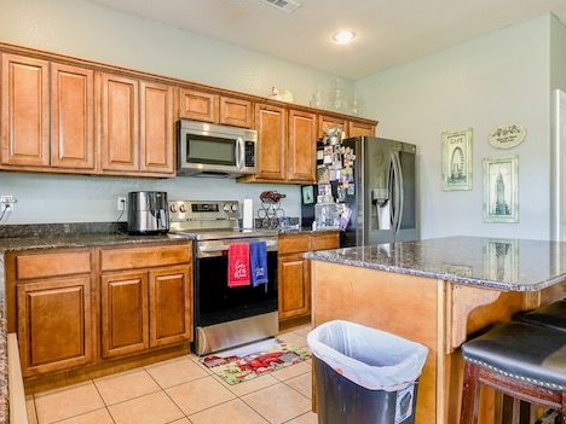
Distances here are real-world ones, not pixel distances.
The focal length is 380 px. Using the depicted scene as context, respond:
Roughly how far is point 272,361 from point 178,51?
282 centimetres

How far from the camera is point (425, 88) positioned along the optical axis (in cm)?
428

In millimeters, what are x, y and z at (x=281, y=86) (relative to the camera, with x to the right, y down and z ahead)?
(-35, -1390, 4212)

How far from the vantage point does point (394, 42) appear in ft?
12.8

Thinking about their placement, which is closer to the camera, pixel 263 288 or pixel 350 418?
pixel 350 418

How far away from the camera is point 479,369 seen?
140 cm

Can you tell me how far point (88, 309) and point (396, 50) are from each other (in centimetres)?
379

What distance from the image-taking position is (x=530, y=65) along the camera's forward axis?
3.53 m

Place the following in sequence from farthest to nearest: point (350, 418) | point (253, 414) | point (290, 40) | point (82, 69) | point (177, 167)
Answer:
point (290, 40) > point (177, 167) > point (82, 69) > point (253, 414) > point (350, 418)

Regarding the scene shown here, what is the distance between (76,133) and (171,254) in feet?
3.61

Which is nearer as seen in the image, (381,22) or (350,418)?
(350,418)

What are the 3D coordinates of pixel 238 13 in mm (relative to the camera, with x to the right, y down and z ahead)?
(-383, -1675, 3193)

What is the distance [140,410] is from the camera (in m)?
2.08

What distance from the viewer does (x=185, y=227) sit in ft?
11.1

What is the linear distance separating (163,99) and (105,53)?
2.09ft

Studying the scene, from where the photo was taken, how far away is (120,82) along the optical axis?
277 centimetres

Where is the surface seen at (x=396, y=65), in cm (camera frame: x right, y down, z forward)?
(129, -169, 452)

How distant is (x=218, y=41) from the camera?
12.1ft

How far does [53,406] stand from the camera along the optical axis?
208 centimetres

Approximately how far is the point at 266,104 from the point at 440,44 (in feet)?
6.14

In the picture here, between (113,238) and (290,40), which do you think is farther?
(290,40)

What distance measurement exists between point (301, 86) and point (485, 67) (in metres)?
1.82

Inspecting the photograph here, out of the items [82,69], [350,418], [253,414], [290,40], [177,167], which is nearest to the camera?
[350,418]
